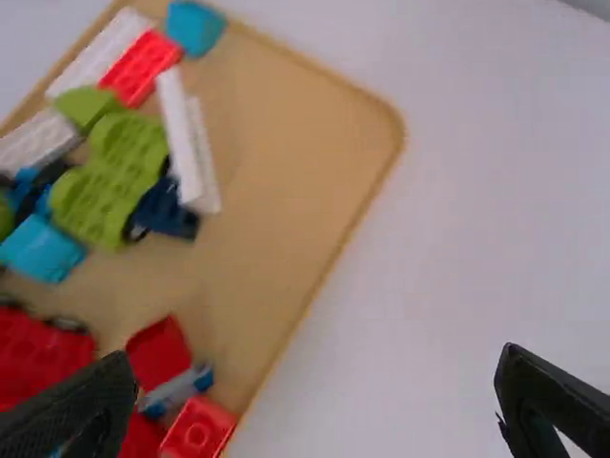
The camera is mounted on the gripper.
Distance of the tan tray at pixel (286,171) from the gripper fingertips?
About 208 millimeters.
